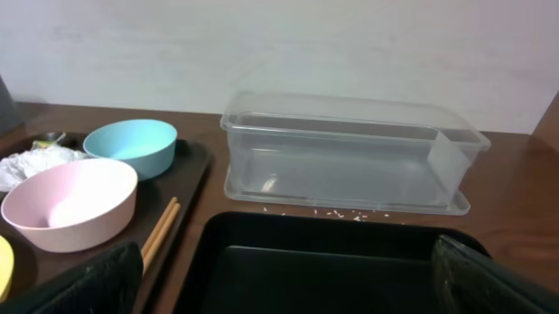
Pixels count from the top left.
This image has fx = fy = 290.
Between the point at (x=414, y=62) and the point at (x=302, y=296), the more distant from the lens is the point at (x=414, y=62).
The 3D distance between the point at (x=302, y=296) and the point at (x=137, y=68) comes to 0.528 metres.
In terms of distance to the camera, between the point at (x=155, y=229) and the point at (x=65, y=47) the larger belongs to the point at (x=65, y=47).
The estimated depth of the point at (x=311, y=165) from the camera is 0.455 metres.
